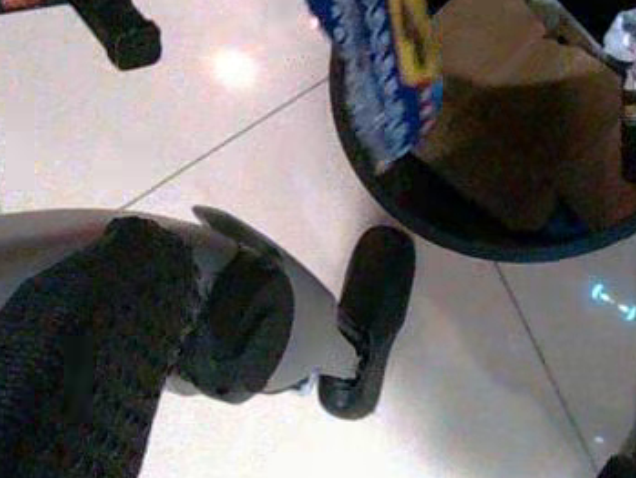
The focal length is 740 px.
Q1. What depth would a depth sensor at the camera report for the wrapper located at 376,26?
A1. approx. 0.337 meters

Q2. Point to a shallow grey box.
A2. can't see any shallow grey box

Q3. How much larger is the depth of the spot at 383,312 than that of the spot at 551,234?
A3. approx. 0.101 meters

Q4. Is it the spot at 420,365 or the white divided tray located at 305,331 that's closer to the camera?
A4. not in the image

